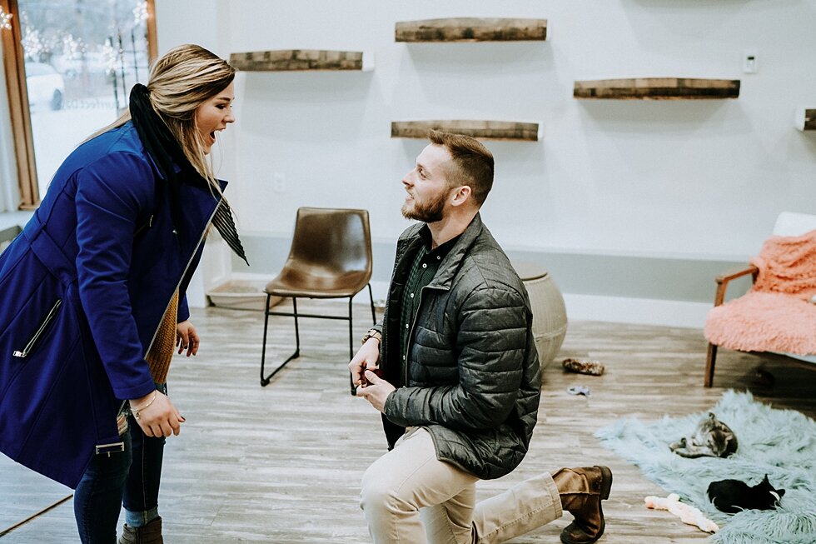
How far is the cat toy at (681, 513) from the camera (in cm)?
248.6
